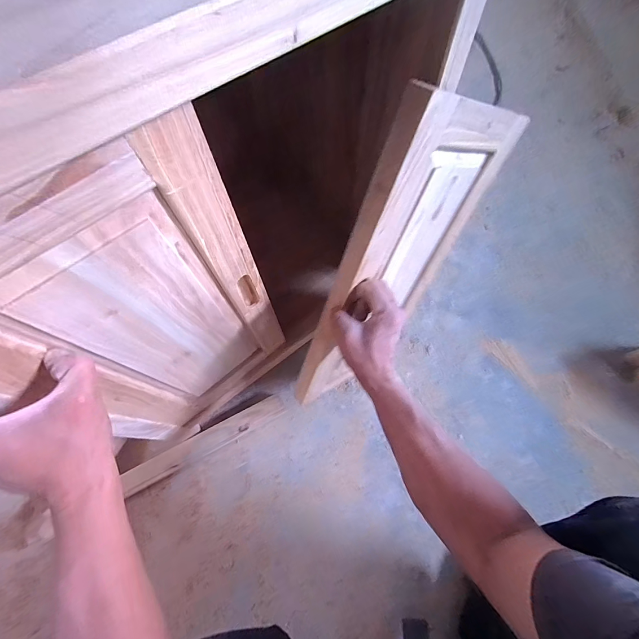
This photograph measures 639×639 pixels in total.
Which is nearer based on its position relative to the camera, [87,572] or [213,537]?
[87,572]

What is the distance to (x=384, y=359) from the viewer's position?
15.04 inches

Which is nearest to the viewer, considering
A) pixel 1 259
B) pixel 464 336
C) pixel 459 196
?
pixel 1 259

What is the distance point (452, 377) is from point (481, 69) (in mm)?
1000

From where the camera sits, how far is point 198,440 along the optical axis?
0.651 metres

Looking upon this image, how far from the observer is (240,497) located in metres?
0.629

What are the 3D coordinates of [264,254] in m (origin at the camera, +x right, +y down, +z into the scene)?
(-0.149, -0.177, 0.874)

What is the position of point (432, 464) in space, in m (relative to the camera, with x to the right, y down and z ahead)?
(0.126, 0.162, 0.358)

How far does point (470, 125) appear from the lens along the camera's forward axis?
1.102 ft

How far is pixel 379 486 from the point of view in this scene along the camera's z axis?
2.061ft

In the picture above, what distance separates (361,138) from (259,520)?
700mm

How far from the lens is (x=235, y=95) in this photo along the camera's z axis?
64.6 cm

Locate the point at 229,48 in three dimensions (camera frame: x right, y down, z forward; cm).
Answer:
(-5.1, -15.3, 18.2)

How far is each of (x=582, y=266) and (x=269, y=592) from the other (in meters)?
0.962

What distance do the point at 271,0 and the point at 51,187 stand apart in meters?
0.162

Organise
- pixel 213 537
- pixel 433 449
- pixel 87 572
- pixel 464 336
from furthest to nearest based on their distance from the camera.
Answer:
pixel 464 336 → pixel 213 537 → pixel 433 449 → pixel 87 572

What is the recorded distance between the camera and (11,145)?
152 millimetres

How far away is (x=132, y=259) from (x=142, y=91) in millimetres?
124

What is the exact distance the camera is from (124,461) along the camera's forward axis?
65.3cm

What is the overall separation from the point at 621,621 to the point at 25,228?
0.447m

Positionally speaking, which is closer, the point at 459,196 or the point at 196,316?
the point at 196,316

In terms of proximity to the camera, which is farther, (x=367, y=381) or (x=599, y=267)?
(x=599, y=267)

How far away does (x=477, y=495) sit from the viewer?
13.20 inches
